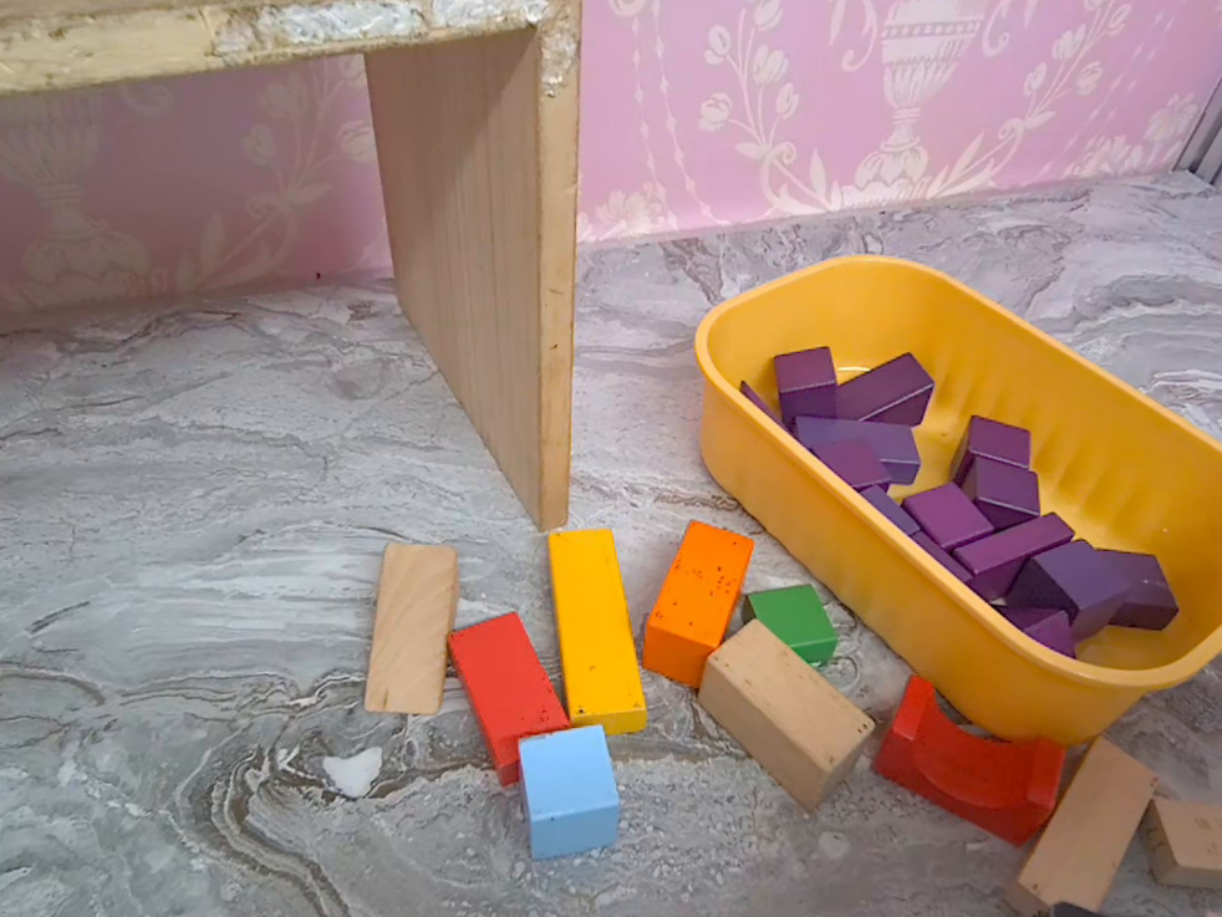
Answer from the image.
The light-blue block seen at column 570, row 773 is the target. Which way does the yellow storage bin seen at column 1142, row 478 have to move in the image to reach it, right or left? Left
What vertical direction in the picture is the orange block seen at column 693, row 607 from the light-blue block seen at column 570, row 773, up or down? Up
Judging by the photo, is the yellow storage bin seen at column 1142, row 478 more to the left or more to the right than the orange block seen at column 693, row 607? Right
Compared with 10 mm, is the light-blue block seen at column 570, row 773 narrower? No
Which vertical direction in the frame gets the yellow storage bin seen at column 1142, row 478 over to the light-blue block seen at column 570, row 773? Down
